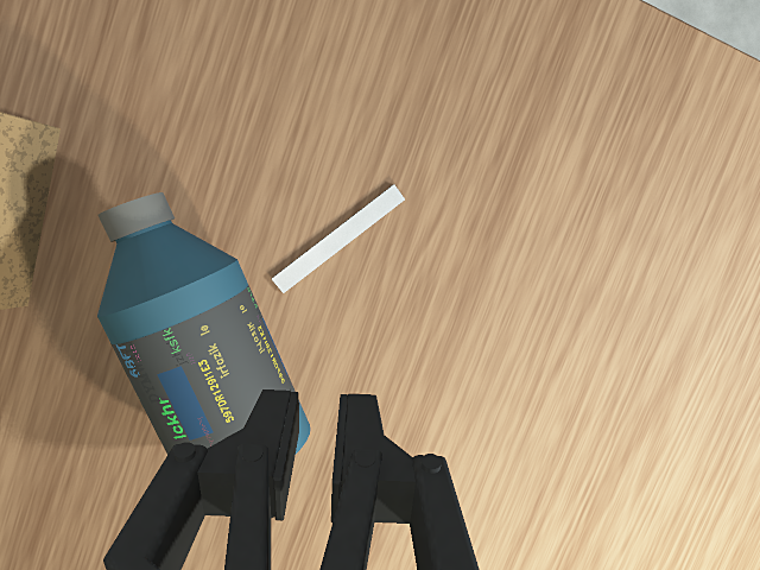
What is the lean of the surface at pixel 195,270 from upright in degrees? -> ~38°
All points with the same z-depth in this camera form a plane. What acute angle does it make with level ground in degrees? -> ~13°
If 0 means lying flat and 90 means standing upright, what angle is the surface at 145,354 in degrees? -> ~23°
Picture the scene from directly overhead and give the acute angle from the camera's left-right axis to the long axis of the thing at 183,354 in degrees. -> ~69°
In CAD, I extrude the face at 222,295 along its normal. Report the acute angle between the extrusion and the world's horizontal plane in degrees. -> ~42°
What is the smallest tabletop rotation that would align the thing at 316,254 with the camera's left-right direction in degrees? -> ~37°
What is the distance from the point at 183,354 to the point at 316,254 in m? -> ~0.095 metres
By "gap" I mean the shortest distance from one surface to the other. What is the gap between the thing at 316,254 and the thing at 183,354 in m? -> ~0.019 metres
